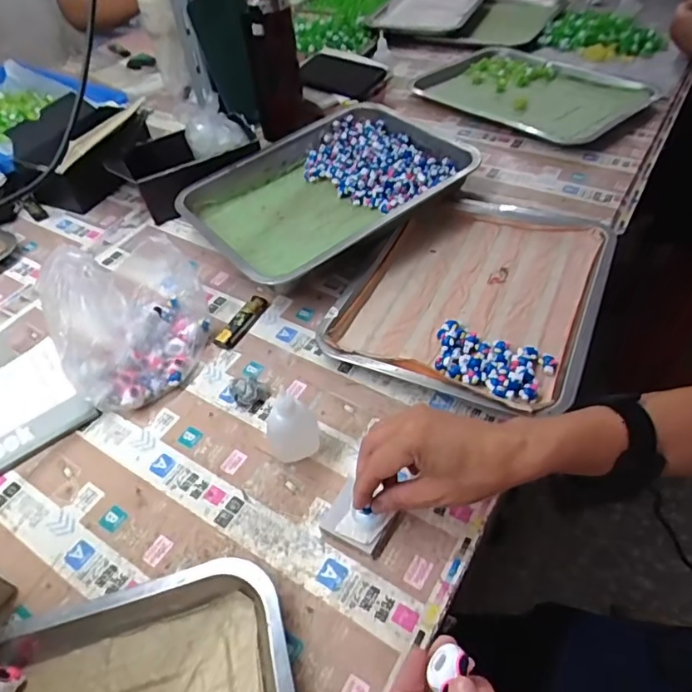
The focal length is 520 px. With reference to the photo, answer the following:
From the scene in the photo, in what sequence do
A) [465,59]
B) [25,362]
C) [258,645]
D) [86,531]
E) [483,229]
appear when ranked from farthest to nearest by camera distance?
[465,59]
[483,229]
[25,362]
[86,531]
[258,645]

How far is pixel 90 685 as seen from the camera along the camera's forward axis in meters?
0.36

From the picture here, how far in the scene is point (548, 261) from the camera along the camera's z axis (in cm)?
60.7

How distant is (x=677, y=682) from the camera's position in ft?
1.46

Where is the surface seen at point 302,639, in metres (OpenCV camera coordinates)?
(-0.031, 0.211, 0.377)

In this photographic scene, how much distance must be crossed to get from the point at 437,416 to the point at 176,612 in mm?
240

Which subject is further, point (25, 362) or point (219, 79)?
point (219, 79)

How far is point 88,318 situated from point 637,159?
69.4 cm

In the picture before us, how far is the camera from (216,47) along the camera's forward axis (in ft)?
2.21

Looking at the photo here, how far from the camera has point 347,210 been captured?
0.68 m

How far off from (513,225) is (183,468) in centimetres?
45.9

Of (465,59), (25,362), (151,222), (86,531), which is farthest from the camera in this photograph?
(465,59)

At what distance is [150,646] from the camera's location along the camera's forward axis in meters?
0.38

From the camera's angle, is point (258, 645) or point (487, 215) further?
point (487, 215)

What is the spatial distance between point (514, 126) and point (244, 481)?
1.955 ft

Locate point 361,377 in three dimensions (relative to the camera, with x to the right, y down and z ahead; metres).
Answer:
(0.016, 0.031, 0.530)

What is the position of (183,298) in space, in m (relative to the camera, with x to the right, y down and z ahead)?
(-0.182, -0.054, 0.588)

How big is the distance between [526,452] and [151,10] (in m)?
0.84

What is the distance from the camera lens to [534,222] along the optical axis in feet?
2.05

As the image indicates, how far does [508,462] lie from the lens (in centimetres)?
35.5

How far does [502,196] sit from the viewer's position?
2.165 feet

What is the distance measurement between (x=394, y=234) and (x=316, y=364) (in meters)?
0.21

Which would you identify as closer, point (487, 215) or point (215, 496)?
point (215, 496)
